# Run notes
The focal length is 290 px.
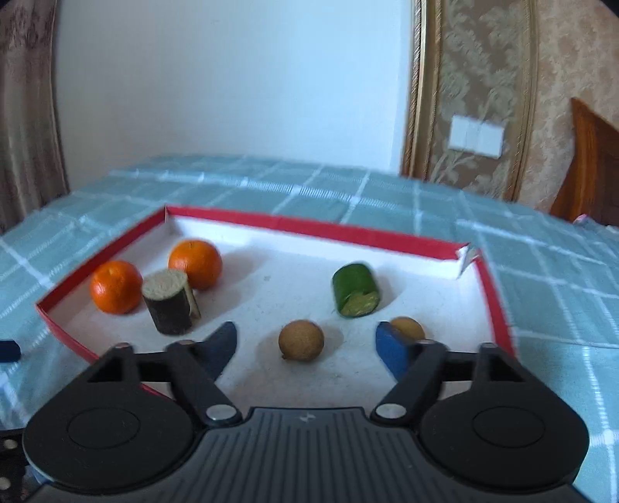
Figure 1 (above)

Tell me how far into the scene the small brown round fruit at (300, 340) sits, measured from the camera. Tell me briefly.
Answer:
6.4 inches or so.
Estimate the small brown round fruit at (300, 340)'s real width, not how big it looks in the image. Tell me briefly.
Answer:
Probably around 1.1 inches.
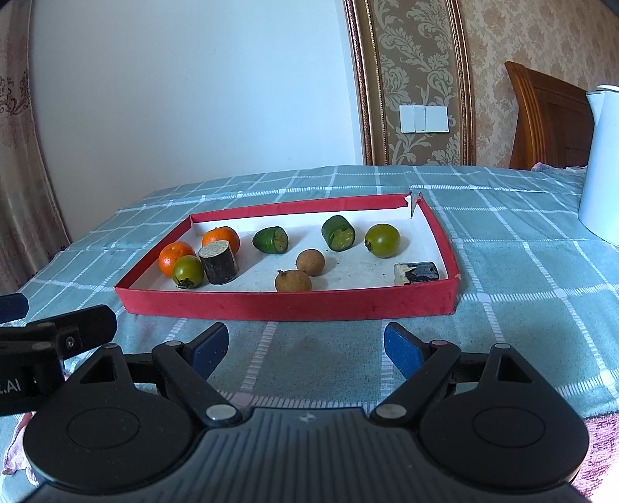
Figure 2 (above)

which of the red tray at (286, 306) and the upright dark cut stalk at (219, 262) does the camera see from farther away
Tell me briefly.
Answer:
Farther: the upright dark cut stalk
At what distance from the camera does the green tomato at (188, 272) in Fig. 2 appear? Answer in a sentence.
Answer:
It's 10.8 inches away.
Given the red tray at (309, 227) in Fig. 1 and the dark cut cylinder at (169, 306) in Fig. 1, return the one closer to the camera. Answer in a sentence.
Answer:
Pretty sure it's the dark cut cylinder.
